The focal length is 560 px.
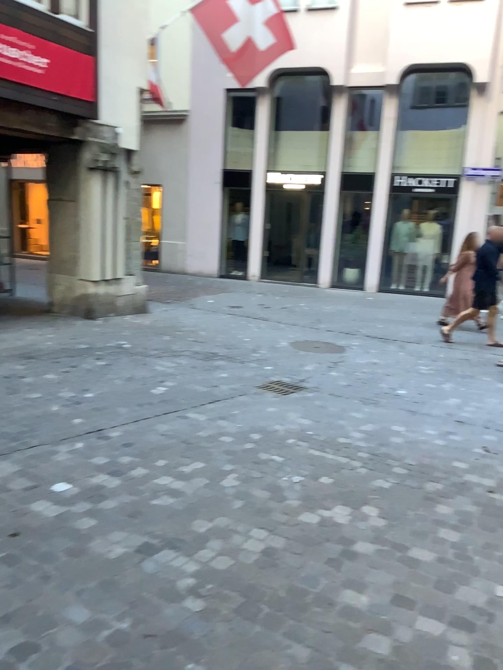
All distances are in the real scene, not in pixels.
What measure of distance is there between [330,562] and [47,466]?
1650 millimetres

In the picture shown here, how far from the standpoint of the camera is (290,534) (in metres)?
2.55

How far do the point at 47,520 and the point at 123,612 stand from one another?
75 cm

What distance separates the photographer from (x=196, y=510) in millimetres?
2697

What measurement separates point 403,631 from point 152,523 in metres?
1.16

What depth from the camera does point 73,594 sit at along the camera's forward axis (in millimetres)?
1992

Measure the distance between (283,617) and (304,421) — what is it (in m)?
2.33

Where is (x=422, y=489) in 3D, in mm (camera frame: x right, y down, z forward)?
(985, 932, 3199)

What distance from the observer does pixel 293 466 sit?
3.37m

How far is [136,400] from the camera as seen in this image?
4.41m

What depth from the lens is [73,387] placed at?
4.59m

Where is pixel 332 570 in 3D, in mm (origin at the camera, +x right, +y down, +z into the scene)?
(337, 997, 2279)

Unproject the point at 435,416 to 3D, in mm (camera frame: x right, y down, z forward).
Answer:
(1552, 746, 4680)

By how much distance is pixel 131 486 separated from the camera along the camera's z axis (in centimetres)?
290

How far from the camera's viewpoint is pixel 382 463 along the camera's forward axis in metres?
3.55

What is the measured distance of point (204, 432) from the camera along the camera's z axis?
151 inches

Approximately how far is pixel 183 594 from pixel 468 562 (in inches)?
49.8
